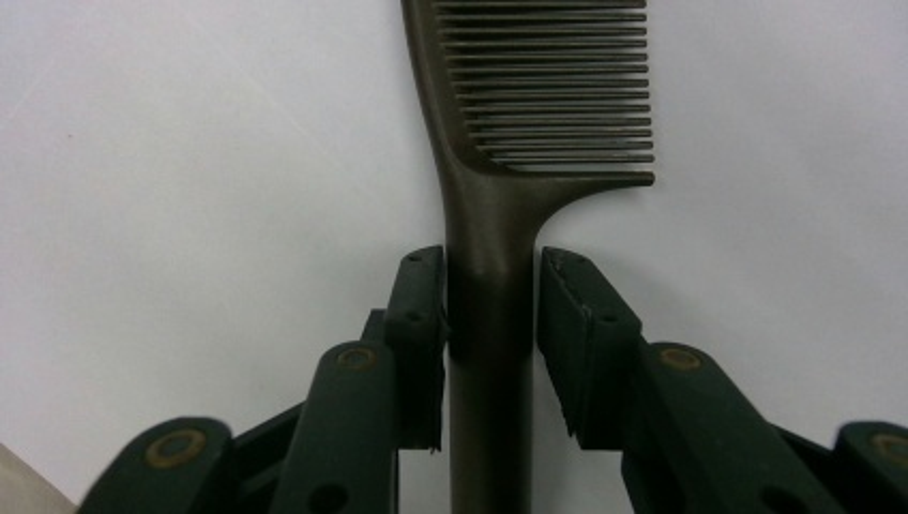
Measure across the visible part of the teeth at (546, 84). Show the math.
Physical size ≈ 3.4 cm
Edges: (452, 84), (647, 84)
Size in pixels = 647 - 452 = 195 px
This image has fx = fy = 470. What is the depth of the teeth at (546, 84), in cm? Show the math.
Distance from the camera = focal length · physical size / size in pixels = 470 · 3.4 / 195 = 8.2 cm
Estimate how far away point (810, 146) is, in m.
0.10
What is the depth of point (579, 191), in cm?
8.3
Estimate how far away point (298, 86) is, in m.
0.11
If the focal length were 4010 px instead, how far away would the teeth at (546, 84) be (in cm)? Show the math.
Distance from the camera = focal length · physical size / size in pixels = 4010 · 3.4 / 195 = 69.9 cm
